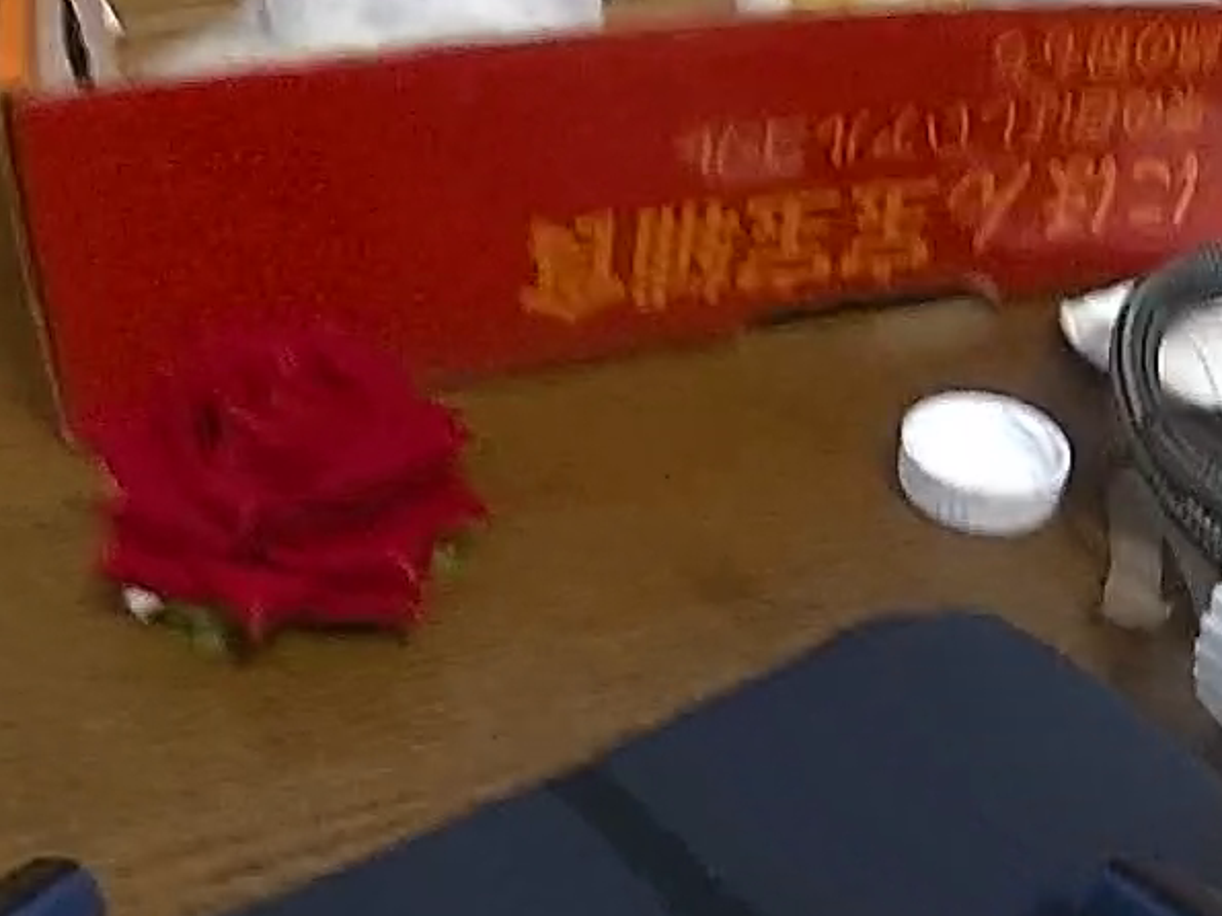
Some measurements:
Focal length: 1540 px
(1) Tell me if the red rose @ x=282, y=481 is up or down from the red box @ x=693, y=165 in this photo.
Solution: down
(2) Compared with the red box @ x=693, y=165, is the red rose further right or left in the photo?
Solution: left
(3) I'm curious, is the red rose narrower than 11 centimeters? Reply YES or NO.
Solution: YES
